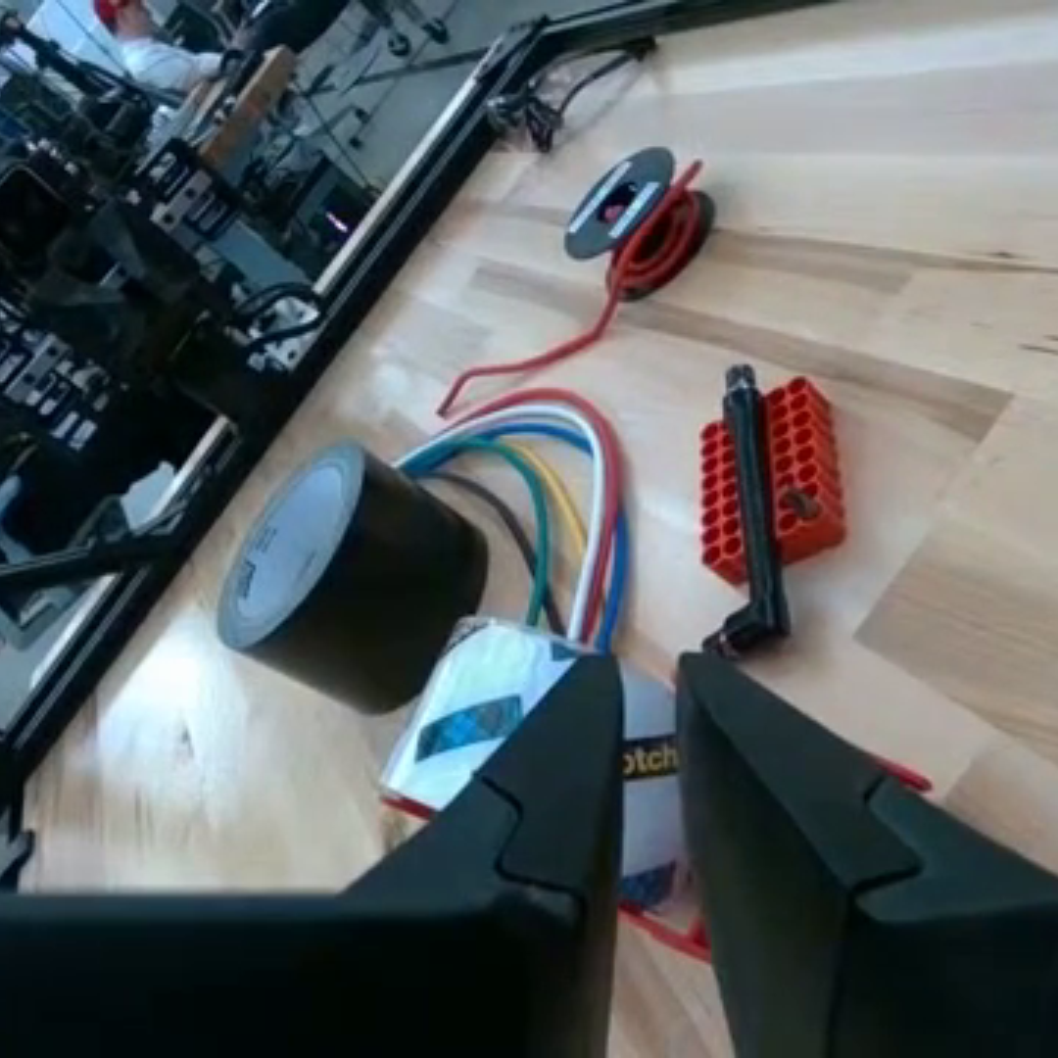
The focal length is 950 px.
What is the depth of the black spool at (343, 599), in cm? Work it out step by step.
Actual span ≈ 9.6 cm
Edge pixels: (293, 677), (416, 487)
Span in the image = √((416 - 293)² + (677 - 487)²) = 226 px
Distance from the camera = focal length · actual span / span in the image = 950 · 9.6 / 226 = 40.4 cm
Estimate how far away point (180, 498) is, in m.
0.77
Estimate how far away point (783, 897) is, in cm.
7.2
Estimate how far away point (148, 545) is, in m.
0.73
